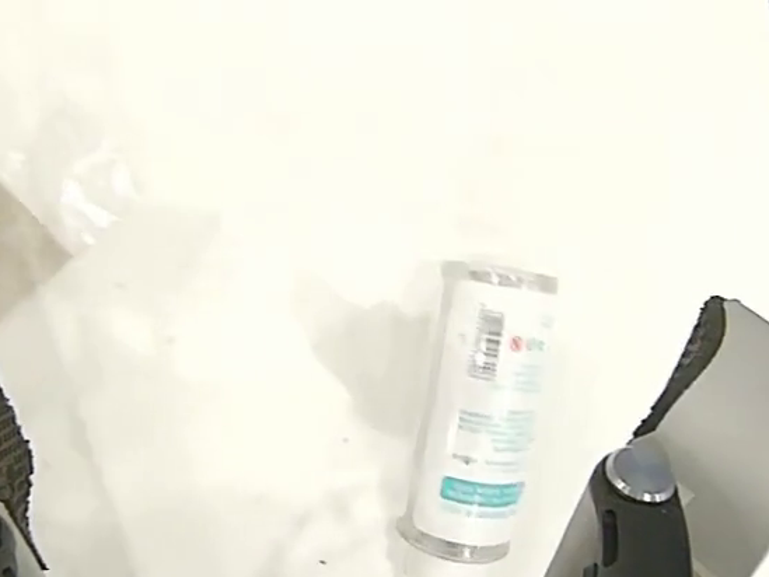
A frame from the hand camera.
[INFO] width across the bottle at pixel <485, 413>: 3.6cm
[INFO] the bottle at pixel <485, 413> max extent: 9.4cm
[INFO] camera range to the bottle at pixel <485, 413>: 20.8cm
